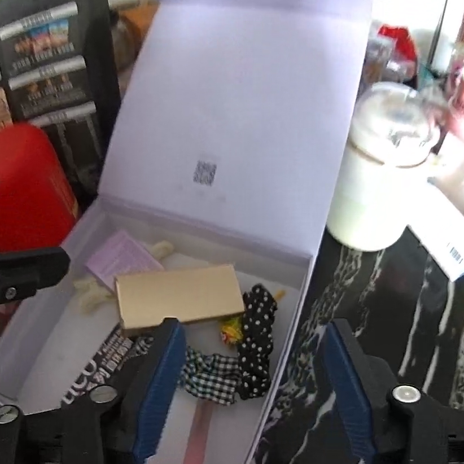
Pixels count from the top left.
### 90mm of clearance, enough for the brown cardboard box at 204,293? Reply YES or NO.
YES.

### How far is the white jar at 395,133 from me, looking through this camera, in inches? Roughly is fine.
10in.

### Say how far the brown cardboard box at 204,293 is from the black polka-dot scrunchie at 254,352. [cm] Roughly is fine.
6cm.

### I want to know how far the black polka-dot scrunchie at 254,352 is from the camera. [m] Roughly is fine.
0.25m.

